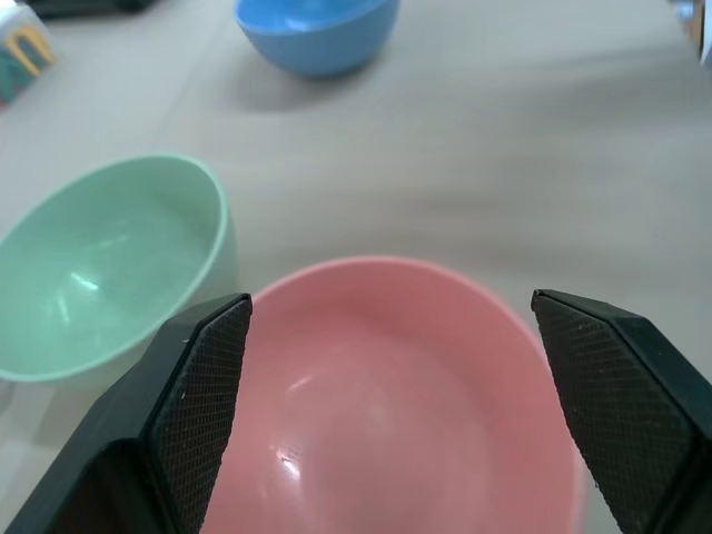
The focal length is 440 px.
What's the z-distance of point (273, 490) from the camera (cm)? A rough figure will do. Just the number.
18

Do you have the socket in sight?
no

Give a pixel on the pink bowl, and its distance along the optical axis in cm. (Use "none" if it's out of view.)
(389, 412), 19 cm

